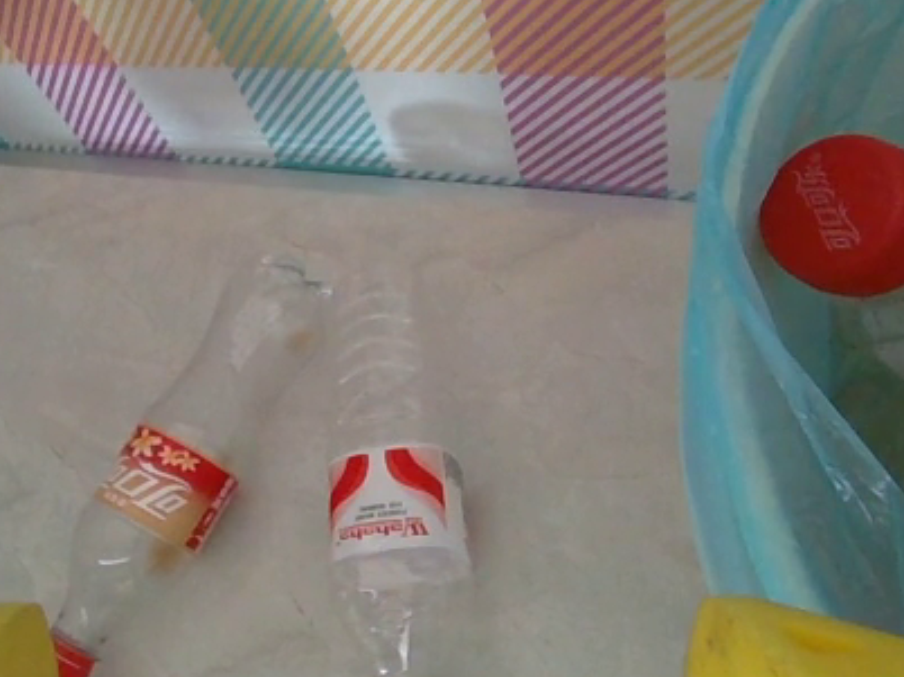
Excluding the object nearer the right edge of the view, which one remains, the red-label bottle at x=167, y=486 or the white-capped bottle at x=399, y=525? The red-label bottle
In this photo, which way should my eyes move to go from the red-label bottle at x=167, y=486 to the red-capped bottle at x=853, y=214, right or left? Right
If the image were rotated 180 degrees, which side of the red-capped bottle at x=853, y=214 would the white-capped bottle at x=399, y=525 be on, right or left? Right
